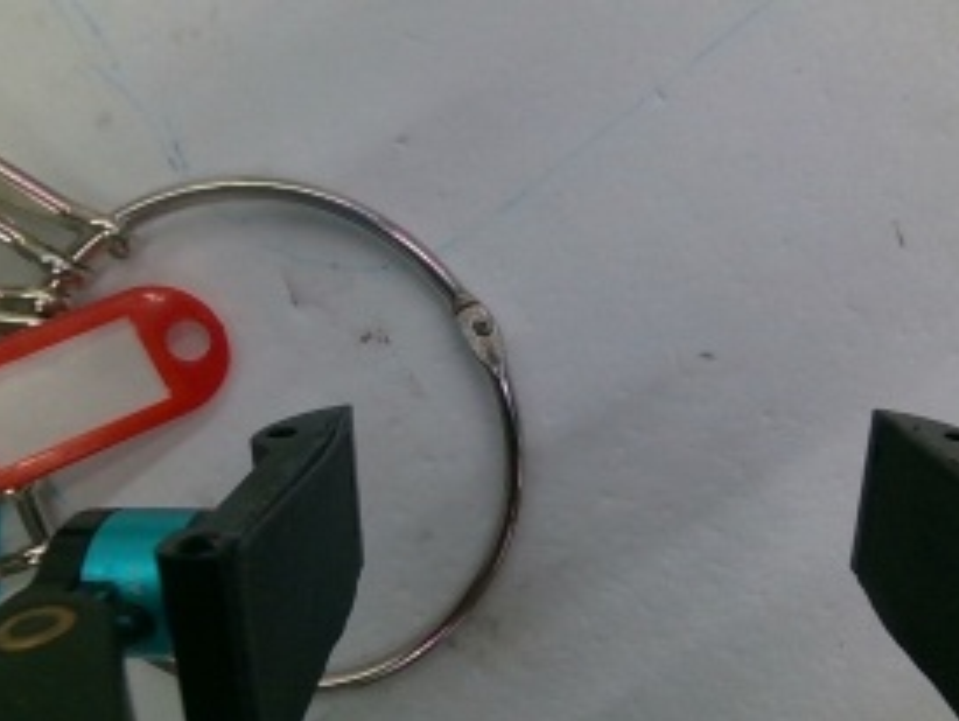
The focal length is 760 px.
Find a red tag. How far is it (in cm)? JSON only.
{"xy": [85, 379], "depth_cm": 11.9}
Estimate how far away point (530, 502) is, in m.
0.13
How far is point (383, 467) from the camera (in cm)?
13.0
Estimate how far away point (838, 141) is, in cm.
12.7
